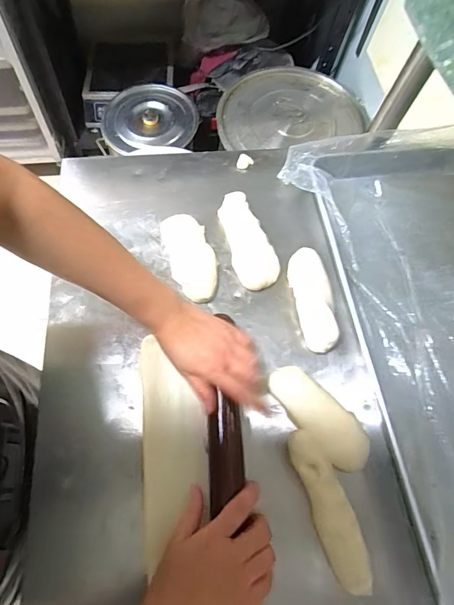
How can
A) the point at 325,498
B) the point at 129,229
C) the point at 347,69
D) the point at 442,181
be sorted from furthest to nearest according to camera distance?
the point at 347,69, the point at 442,181, the point at 129,229, the point at 325,498

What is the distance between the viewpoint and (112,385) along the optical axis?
497mm

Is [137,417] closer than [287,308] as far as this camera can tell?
Yes

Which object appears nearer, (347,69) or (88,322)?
(88,322)

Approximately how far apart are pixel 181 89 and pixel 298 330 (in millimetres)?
1107

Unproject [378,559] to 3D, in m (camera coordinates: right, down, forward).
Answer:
(0.169, 0.289, 0.507)

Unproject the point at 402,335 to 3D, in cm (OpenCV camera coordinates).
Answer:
(21.8, 3.6, 52.4)

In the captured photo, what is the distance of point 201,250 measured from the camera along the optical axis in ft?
1.831

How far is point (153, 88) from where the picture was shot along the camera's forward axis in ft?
4.193

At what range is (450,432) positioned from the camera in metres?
0.526

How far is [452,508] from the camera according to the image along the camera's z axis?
492 mm

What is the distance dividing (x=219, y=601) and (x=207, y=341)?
0.755ft

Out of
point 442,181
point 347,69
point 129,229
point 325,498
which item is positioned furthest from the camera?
point 347,69

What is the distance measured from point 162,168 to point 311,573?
0.582 meters

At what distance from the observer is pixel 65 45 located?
1347mm

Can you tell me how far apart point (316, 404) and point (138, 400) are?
21.8cm

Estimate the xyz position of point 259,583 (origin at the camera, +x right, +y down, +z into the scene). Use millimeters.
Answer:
(27, 260, 406)

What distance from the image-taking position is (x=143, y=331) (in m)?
0.523

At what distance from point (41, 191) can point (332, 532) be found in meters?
0.448

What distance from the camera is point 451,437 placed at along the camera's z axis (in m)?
0.524

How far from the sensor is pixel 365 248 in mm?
605

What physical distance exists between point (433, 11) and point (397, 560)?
555 millimetres

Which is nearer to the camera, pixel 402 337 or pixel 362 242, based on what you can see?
pixel 402 337
